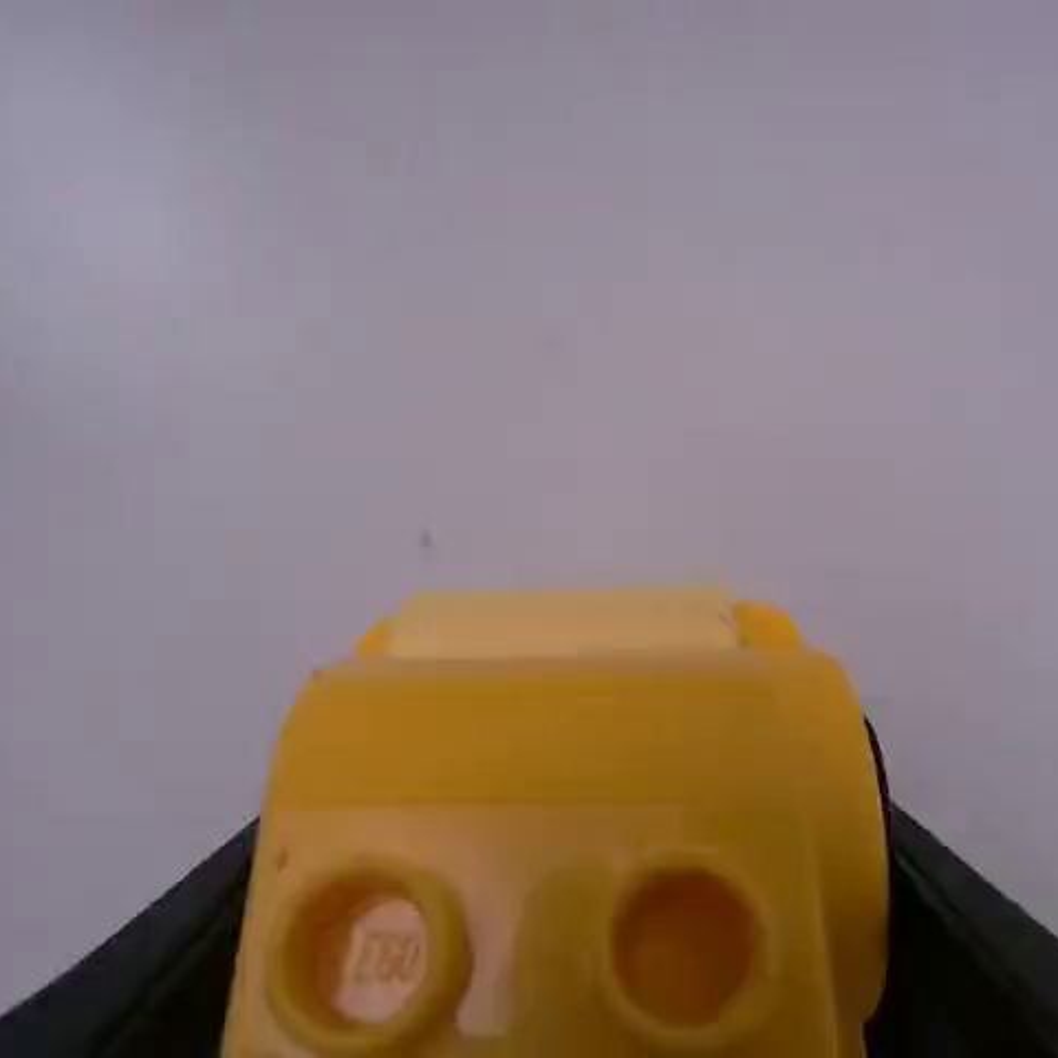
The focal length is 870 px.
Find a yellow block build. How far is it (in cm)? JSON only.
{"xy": [569, 825], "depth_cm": 6.8}
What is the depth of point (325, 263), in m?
0.165
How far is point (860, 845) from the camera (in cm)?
7.2
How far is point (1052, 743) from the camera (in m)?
0.106
